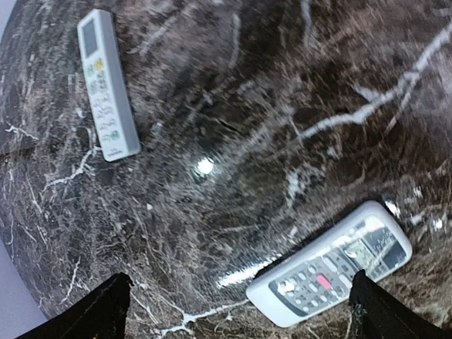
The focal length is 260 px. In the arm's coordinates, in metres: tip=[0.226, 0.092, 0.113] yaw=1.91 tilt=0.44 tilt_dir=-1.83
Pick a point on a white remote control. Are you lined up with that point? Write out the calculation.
White remote control: at (309, 283)
Where the gripper would land: (293, 203)
Gap right in the image ≈ 0.021 m
Gap up in the image ≈ -0.056 m
Image right, in the arm's axes = (cos(yaw), sin(yaw)) = (cos(1.91), sin(1.91)) = (-0.333, 0.943)
Image up, in the arm's axes = (-sin(yaw), cos(yaw)) = (-0.943, -0.333)
Move = gap right · image right + gap up · image up = 0.021 · (-0.333, 0.943) + (-0.056) · (-0.943, -0.333) = (0.046, 0.038) m
Goal = tip + move = (0.226, 0.092) + (0.046, 0.038) = (0.272, 0.130) m
Length of the move = √(0.046² + 0.038²) = 0.060 m
Lined up (within 0.02 m)? 0.060 ≥ 0.02, so no
